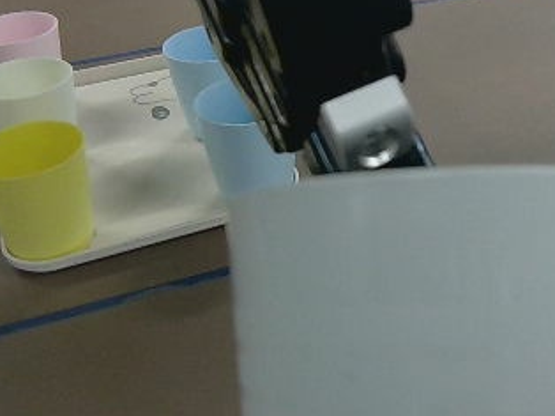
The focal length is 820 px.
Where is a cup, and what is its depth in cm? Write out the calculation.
Position in the image: (34, 156)
Endpoints: (20, 125), (39, 258)
Size in the image = √((39 − 20)² + (258 − 125)²) = 134 px
Real size ≈ 9.6 cm
Depth = focal length × real size / size in the image = 820 × 9.6 / 134 = 58.7 cm
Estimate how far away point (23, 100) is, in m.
0.624
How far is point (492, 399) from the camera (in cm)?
12.2
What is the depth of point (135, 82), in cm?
82.9
